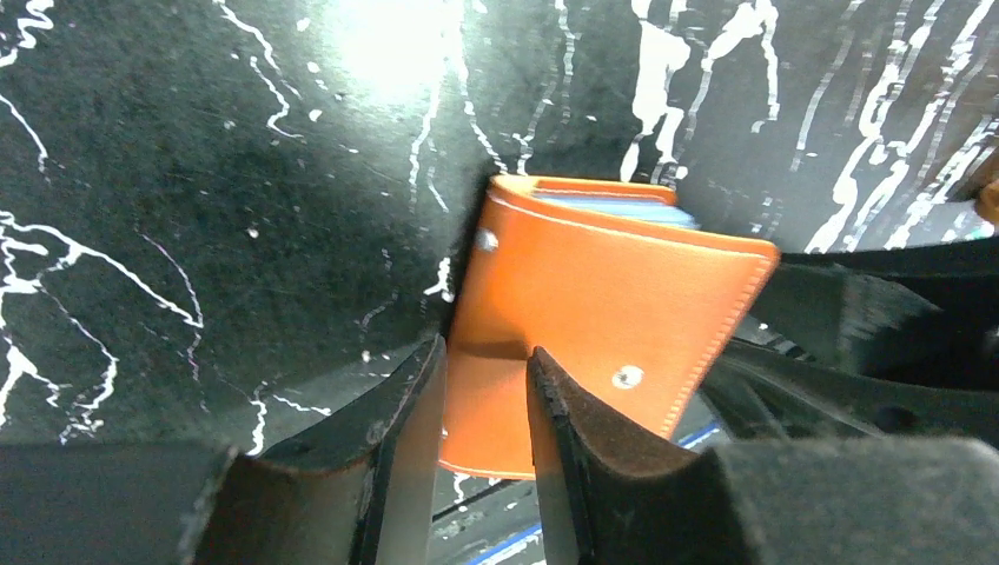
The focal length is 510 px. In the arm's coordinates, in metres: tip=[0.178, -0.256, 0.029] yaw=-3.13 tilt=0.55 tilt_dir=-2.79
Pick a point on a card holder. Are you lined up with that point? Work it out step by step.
Card holder: at (612, 288)
Spot straight below the gripper: (478, 343)
Gap right in the picture ≈ 0.032 m
Gap up in the picture ≈ 0.020 m
Picture right, in the arm's axes = (cos(yaw), sin(yaw)) = (cos(-3.13), sin(-3.13)) = (-1.000, -0.012)
Picture up, in the arm's axes = (-sin(yaw), cos(yaw)) = (0.012, -1.000)
Move = gap right × picture right + gap up × picture up = 0.032 × (-1.000, -0.012) + 0.020 × (0.012, -1.000) = (-0.032, -0.020) m
Goal = tip + move = (0.178, -0.256) + (-0.032, -0.020) = (0.146, -0.276) m
Distance to move = √((-0.032)² + (-0.020)²) = 0.038 m
Lined up (within 0.02 m)? 0.038 ≥ 0.02, so no
